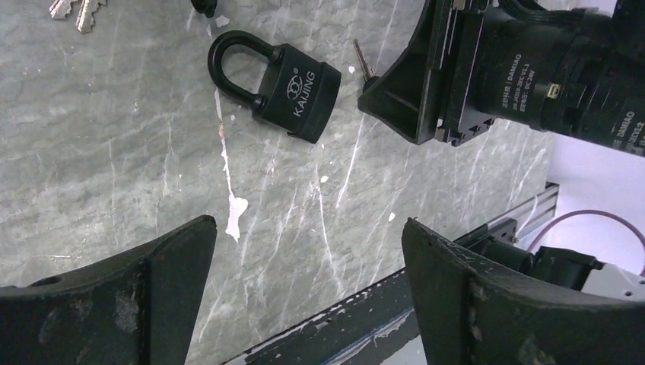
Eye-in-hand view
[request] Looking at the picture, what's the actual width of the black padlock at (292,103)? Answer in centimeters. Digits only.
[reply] 5.1
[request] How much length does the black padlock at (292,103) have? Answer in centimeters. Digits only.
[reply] 8.8
